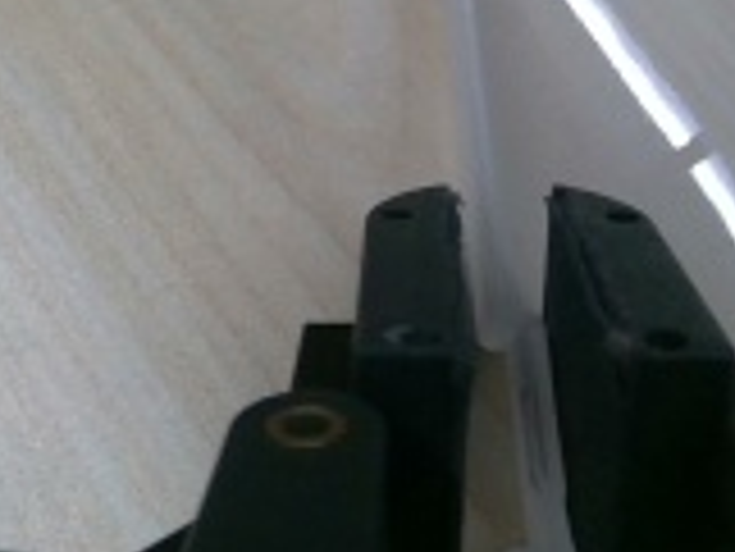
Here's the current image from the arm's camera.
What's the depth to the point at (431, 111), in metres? about 0.122 metres
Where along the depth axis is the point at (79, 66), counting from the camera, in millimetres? about 122 millimetres
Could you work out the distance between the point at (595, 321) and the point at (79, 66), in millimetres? about 76 millimetres
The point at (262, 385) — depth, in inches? about 4.5 inches
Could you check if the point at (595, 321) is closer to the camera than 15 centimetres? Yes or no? yes
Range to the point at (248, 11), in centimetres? about 12.4 centimetres
